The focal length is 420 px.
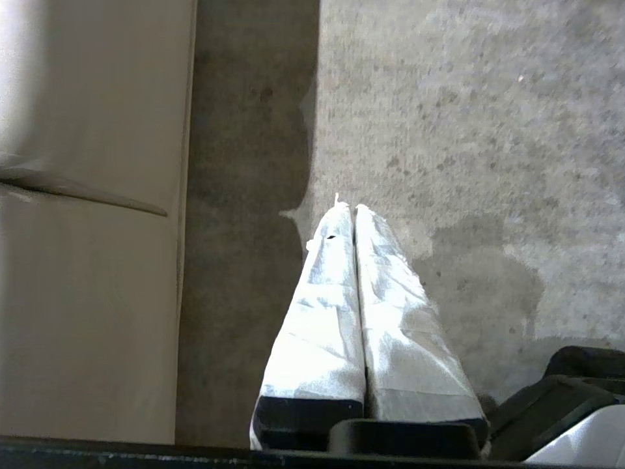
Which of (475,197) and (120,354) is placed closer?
(120,354)

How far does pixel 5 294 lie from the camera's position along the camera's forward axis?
18.2 centimetres

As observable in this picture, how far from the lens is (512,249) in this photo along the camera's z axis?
575 millimetres

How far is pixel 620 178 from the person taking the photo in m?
0.574

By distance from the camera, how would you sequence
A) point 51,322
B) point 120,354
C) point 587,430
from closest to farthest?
point 51,322 < point 120,354 < point 587,430

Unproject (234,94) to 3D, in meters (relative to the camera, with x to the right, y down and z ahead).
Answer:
(-0.110, -0.194, 0.592)

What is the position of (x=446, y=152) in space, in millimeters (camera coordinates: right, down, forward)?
(184, -112, 582)

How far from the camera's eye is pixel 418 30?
589mm

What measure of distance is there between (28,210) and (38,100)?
0.171ft

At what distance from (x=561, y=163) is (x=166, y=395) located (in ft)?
1.862

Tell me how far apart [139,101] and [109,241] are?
100 millimetres

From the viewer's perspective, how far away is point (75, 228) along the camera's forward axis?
0.239 metres

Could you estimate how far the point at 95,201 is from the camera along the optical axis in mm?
268

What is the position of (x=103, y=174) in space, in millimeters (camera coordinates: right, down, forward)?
(-131, -37, 264)

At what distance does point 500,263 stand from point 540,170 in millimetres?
139

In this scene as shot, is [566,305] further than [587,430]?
Yes

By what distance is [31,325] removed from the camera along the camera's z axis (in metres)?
0.197

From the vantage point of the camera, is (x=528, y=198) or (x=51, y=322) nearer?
(x=51, y=322)

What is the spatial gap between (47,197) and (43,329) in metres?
0.067

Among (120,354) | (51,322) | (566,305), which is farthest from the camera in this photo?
(566,305)

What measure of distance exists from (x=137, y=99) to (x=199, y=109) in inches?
12.28

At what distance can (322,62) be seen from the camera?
591 millimetres

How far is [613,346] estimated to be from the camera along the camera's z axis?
0.567 metres
